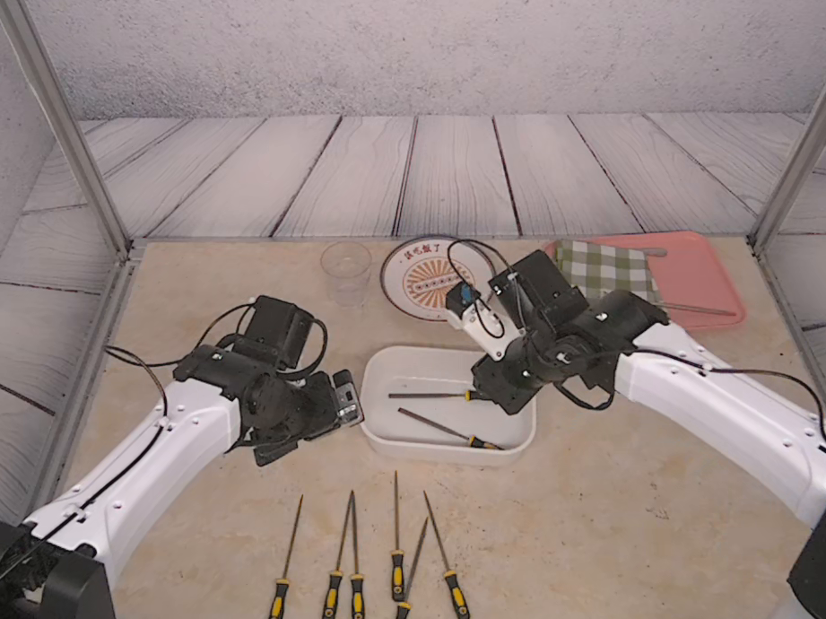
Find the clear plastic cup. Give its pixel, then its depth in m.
(345, 266), 1.149 m
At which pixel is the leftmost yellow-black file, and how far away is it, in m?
(278, 611), 0.822 m
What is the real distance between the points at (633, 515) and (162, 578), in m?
0.62
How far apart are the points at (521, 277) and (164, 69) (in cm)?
68.0
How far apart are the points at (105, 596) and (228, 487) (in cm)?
51.7
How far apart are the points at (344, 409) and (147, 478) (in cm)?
30.2
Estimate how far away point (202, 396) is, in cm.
57.2
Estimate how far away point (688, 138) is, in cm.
111.9
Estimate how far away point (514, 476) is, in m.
0.94
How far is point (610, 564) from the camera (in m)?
0.87
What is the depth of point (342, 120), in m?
1.09
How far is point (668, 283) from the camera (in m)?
1.17
